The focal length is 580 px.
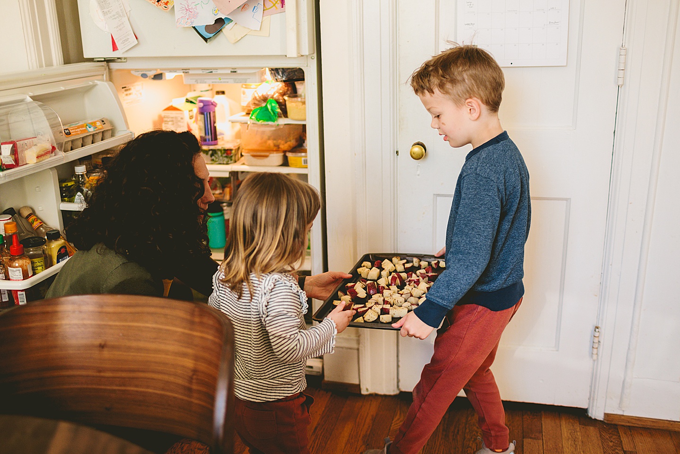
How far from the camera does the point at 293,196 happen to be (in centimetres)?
134

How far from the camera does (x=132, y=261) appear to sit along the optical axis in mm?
1434

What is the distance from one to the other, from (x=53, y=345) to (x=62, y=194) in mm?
1086

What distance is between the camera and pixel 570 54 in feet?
5.88

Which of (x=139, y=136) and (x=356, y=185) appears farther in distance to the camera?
(x=356, y=185)

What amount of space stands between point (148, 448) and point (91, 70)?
1479 mm

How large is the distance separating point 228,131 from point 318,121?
0.63m

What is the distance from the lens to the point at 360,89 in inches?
76.5

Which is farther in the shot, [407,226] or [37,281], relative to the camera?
[407,226]

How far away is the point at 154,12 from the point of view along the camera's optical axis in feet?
6.59

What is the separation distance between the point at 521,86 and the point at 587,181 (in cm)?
38

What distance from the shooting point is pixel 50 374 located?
1041 millimetres

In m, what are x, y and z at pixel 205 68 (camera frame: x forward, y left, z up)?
(2.10, 0.49, 0.57)

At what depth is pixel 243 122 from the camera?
7.72 ft

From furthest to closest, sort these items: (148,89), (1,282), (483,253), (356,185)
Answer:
(148,89) > (356,185) > (1,282) > (483,253)

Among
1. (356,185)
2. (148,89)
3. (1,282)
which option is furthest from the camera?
(148,89)

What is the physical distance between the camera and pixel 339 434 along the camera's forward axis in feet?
6.64

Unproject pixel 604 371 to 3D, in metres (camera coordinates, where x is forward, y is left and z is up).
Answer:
(2.04, -0.93, -0.50)

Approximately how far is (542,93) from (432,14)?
17.0 inches

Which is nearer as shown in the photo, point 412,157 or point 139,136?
point 139,136

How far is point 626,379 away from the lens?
6.63ft

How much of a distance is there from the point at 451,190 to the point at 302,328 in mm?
823

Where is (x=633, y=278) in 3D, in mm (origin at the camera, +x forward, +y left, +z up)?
(1925, -973, -170)
